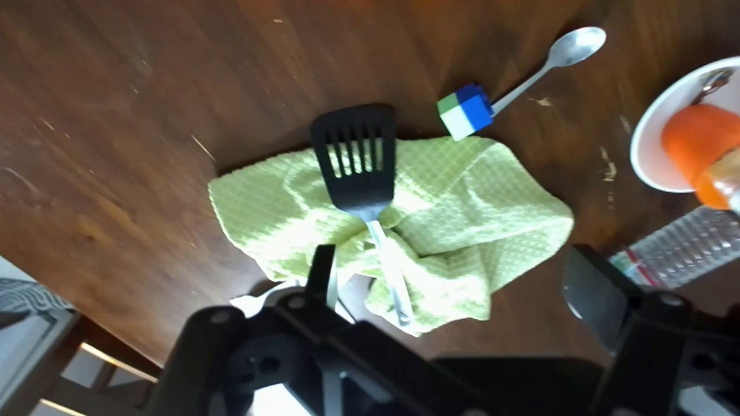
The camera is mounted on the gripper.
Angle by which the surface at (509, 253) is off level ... 3°
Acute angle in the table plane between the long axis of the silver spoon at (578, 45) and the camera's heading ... 42°
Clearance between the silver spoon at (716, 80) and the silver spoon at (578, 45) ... 4.2 in
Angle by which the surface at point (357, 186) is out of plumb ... 66°
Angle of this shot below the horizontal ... 53°
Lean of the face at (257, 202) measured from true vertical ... 64°
